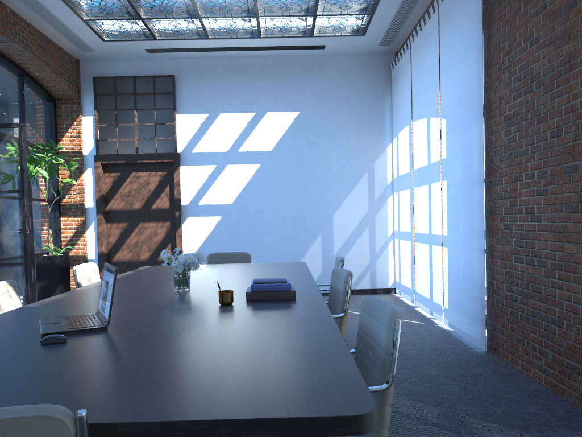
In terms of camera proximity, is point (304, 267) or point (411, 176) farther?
point (411, 176)

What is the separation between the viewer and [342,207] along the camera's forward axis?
843 centimetres

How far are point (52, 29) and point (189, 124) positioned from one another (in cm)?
236

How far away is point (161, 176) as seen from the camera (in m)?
8.44

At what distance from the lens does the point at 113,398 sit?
4.53ft

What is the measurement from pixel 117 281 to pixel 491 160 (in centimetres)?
346

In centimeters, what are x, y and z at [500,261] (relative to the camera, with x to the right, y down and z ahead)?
(185, 20, 445)

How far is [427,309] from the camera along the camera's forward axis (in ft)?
21.4

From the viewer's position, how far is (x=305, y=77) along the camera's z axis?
835 centimetres

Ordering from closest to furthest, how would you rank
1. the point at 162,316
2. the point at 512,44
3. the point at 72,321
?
the point at 72,321 → the point at 162,316 → the point at 512,44

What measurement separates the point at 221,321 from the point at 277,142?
6.30 meters

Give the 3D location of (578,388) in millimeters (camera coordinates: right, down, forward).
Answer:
(1885, 981, 3304)

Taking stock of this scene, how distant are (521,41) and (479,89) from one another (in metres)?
0.70

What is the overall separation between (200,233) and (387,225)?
3.14 m

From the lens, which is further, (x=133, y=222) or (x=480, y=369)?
(x=133, y=222)

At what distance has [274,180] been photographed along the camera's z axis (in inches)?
331

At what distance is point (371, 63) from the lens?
8355 millimetres

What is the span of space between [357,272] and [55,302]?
5.93 m

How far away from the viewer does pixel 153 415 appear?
126cm

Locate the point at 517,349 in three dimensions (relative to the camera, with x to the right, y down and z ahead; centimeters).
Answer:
(187, 91, 416)

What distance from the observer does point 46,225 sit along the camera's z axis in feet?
26.2

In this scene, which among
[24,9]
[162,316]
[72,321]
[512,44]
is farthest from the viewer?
[24,9]

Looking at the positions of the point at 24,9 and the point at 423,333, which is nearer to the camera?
the point at 423,333
